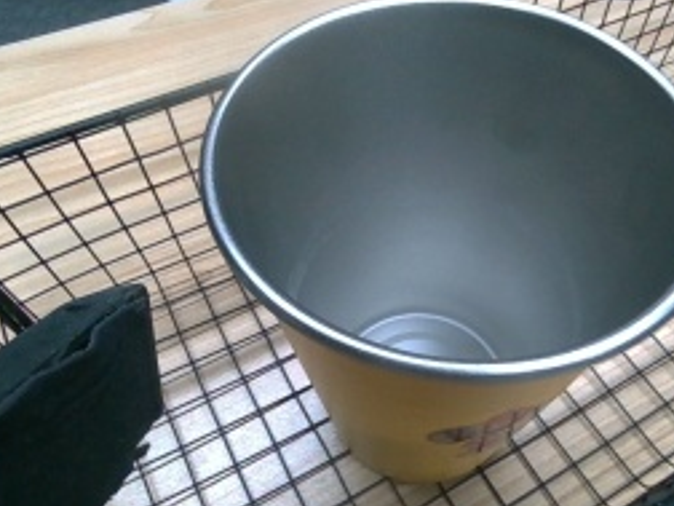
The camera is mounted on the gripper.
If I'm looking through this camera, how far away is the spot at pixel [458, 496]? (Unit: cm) 17.0
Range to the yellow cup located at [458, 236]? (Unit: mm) 168
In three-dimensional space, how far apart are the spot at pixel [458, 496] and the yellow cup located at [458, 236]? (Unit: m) 0.078
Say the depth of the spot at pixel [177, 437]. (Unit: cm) 18.3
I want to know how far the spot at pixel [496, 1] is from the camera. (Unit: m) 0.118
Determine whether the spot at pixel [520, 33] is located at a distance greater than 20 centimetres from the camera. no
